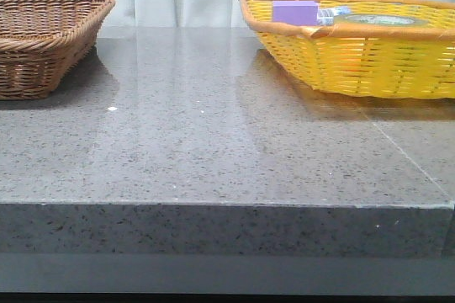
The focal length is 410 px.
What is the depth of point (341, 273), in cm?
29.4
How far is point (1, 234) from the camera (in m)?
0.261
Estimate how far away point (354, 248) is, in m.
0.260
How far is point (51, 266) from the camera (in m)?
0.294
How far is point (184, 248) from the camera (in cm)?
26.3
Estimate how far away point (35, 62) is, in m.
0.374
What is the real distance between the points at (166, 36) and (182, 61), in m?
0.077
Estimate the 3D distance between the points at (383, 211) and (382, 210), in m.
0.001
